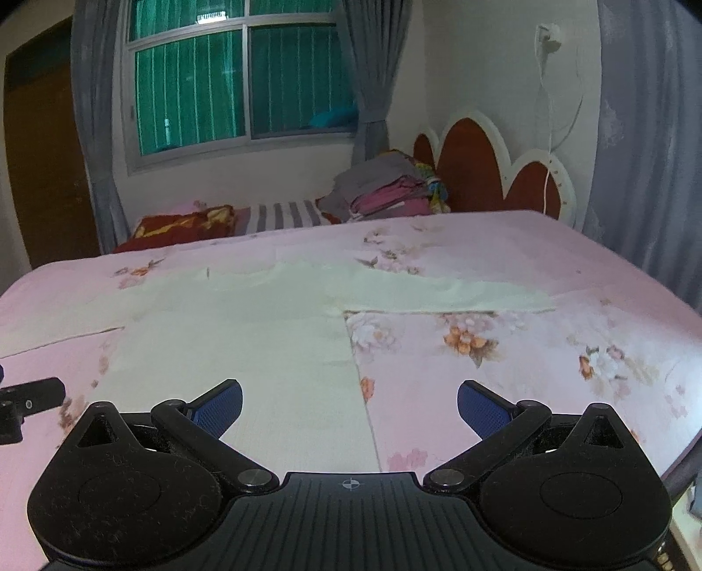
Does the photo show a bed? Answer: Yes.
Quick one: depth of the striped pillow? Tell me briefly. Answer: The camera is 1.84m from the striped pillow.
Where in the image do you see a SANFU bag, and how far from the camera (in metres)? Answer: No SANFU bag in view, so I can't say.
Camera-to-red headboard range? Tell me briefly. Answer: Estimated at 1.43m.
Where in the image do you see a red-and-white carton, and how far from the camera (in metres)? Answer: I'd need a view that shows the red-and-white carton, and this one doesn't.
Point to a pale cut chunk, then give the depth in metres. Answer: I can't see the pale cut chunk here.
